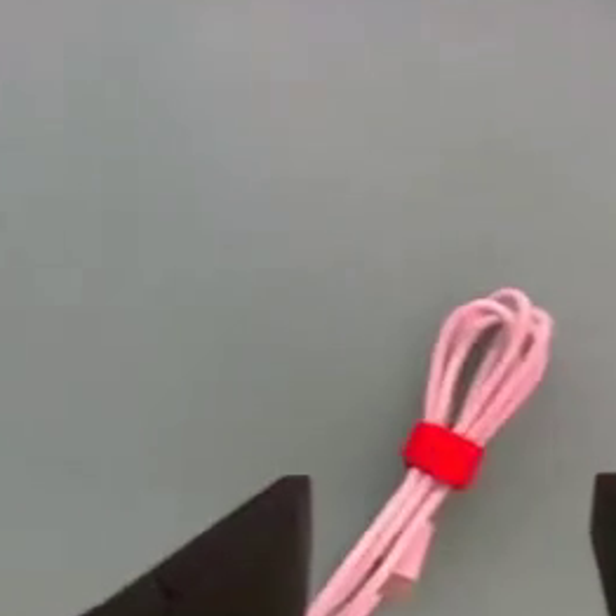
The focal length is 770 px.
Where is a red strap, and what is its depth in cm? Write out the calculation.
Pixel: (440, 452)
Opposite edges: (409, 438), (476, 471)
Apparent span = √((476 - 409)² + (471 - 438)²) = 75 px
True span ≈ 2.1 cm
Distance from the camera = focal length · true span / apparent span = 770 · 2.1 / 75 = 21.6 cm
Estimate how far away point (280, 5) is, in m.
0.260
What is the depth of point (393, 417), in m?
0.247
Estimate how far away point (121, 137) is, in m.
0.260
